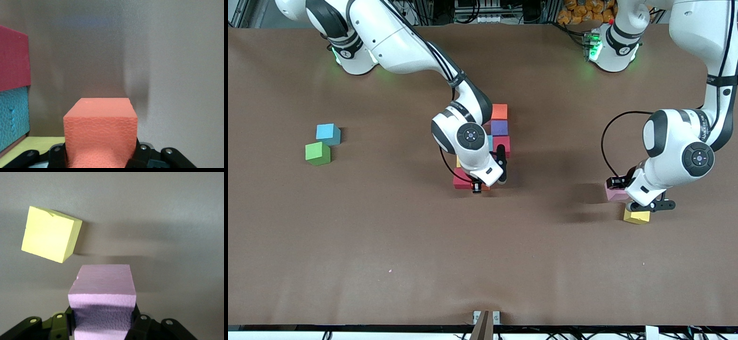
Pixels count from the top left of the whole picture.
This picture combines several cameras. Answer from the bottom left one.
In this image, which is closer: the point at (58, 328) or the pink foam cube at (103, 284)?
The point at (58, 328).

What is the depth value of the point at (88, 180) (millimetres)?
About 217 mm.

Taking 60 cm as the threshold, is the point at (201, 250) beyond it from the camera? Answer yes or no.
No.

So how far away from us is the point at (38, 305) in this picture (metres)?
About 0.277 m.

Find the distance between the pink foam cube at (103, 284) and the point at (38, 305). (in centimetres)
About 21.8 cm.

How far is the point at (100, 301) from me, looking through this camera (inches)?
About 4.7 in.

